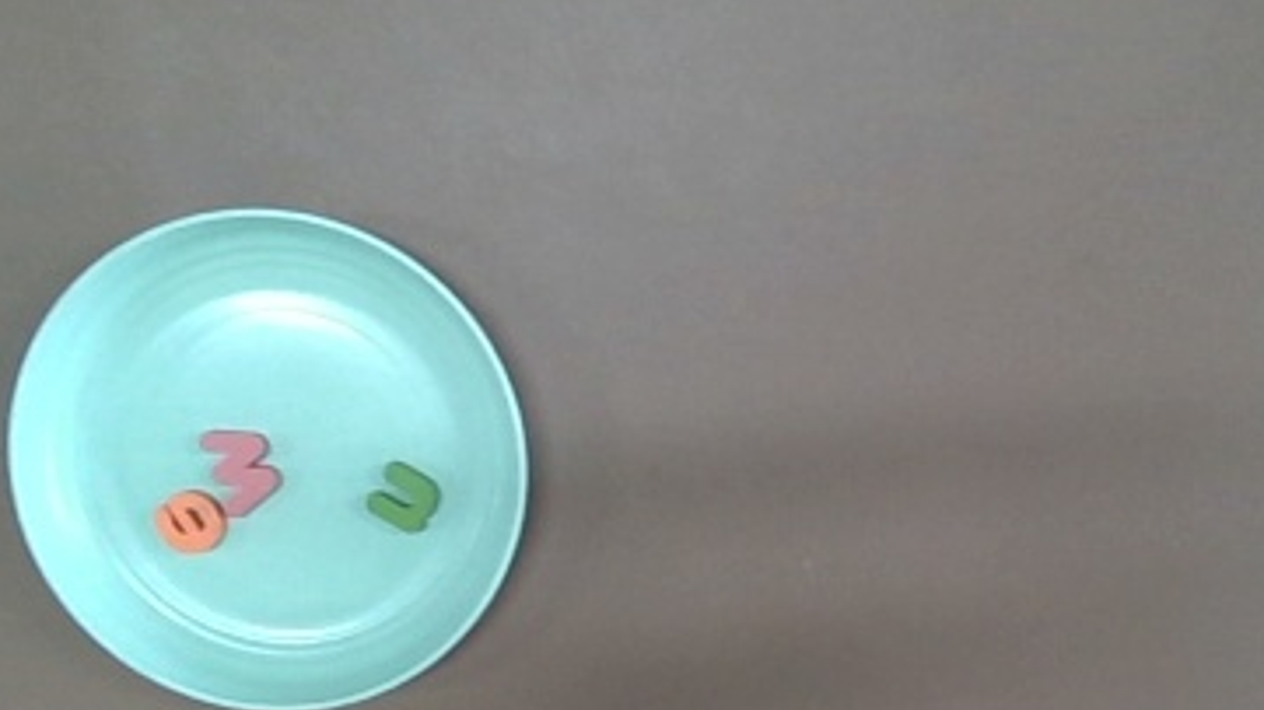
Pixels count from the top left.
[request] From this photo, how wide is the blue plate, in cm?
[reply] 19.8
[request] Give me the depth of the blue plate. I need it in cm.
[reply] 54.5
